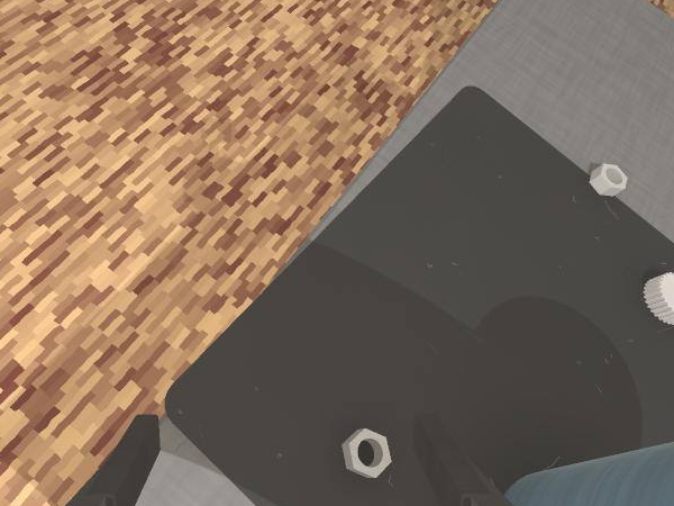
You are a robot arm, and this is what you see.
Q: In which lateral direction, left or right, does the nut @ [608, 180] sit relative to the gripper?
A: With the gripper as reference, the nut @ [608, 180] sits to the right.
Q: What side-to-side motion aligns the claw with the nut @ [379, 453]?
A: The lateral shift required before the jaws line up with the nut @ [379, 453] is 3.8 cm to the right.
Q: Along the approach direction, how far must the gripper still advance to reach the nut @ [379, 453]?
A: Depth-wise, along the approach, the nut @ [379, 453] lies in front of the fingers by 3.9 cm.
